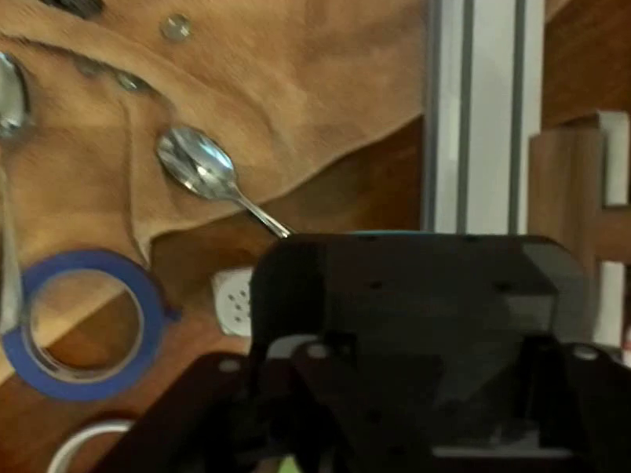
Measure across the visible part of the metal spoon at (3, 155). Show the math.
Real span ~ 19.5 cm
Opposite edges: (3, 52), (3, 332)
Span in the image = 332 - 52 = 280 px
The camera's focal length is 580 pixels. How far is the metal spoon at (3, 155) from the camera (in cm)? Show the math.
Distance = focal length * real span / span in the image = 580 * 19.5 / 280 = 40.4 cm
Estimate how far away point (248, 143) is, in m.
0.432
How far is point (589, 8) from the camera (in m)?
0.482
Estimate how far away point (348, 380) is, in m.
0.110
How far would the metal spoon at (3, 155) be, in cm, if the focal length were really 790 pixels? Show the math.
Distance = focal length * real span / span in the image = 790 * 19.5 / 280 = 55.0 cm
